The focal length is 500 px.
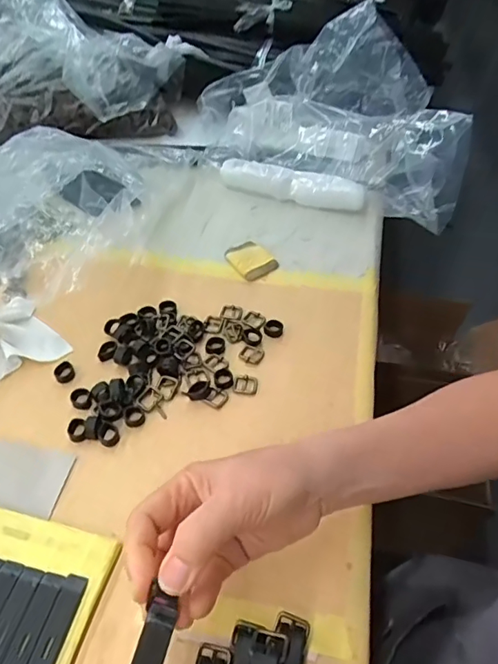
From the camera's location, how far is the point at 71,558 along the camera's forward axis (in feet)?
1.152

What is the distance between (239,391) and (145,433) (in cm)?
9.3

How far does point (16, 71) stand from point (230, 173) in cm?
36.2

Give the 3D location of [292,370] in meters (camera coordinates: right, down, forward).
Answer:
(0.042, 0.038, 0.481)

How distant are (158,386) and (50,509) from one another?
0.137m

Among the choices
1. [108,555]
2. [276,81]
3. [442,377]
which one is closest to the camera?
[108,555]

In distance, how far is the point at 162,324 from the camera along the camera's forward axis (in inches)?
19.88

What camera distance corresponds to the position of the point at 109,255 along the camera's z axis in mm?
512

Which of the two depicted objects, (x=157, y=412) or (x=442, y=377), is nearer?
(x=157, y=412)

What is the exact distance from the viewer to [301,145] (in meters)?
0.709

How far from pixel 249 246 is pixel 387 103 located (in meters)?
0.387

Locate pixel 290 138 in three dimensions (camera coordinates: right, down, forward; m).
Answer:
(0.059, -0.274, 0.703)

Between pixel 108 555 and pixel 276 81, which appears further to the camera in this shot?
pixel 276 81

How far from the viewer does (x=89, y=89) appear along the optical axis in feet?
2.095

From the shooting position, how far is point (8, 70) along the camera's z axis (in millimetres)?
733

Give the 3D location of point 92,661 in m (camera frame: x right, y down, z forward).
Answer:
(-0.100, 0.210, 0.317)

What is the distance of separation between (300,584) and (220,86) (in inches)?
29.61

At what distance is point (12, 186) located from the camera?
55.5 cm

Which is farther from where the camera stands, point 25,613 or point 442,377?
point 442,377

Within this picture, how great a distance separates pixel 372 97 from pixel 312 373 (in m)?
0.548

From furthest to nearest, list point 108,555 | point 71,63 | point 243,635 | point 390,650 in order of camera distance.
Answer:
point 71,63
point 390,650
point 108,555
point 243,635

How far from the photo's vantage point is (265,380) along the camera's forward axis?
0.471 m

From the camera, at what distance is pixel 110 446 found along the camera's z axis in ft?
1.386
